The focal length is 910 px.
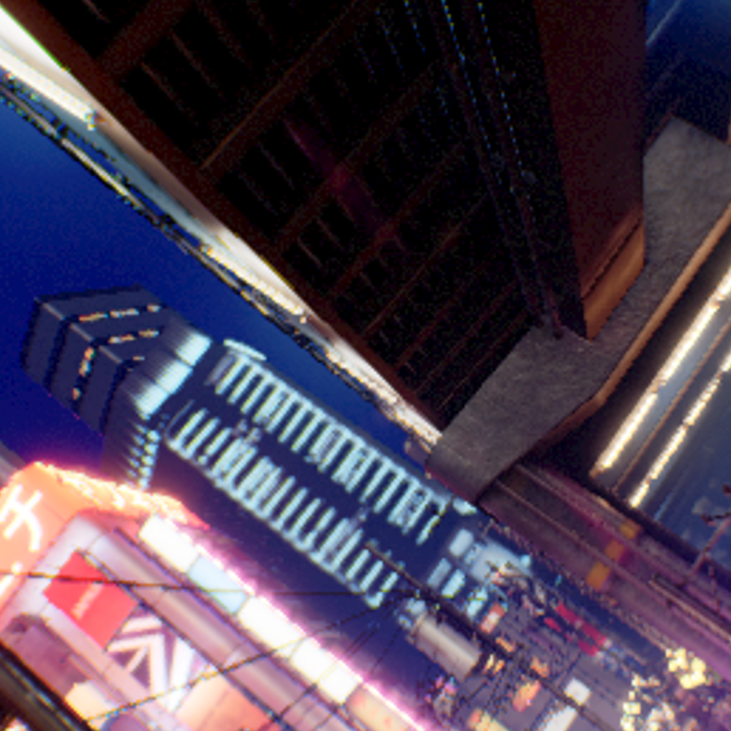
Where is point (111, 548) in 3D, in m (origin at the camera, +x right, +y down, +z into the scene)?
(-11.98, 8.97, 46.29)

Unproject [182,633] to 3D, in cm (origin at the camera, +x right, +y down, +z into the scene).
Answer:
(-823, 1261, 4398)

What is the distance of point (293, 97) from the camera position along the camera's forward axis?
9.16 m

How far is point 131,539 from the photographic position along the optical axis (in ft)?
154

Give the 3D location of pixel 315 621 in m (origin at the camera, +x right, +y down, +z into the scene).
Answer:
(-2.63, 15.57, 55.62)

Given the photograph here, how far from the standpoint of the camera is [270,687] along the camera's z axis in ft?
138

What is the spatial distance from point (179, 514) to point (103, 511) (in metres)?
10.5

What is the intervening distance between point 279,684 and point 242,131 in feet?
122

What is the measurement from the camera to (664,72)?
1727 centimetres

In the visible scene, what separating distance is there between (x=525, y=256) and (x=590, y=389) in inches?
147

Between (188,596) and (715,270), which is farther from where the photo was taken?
(188,596)

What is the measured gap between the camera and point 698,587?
56.7 ft

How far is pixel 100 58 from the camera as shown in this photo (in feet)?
24.0

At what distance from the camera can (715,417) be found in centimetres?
5333

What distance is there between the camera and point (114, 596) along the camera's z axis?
146ft

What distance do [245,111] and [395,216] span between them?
3496 millimetres

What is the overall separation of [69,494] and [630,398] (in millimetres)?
35510

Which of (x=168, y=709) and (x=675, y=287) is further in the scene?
(x=168, y=709)

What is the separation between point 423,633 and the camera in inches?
791

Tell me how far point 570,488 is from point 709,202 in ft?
22.8
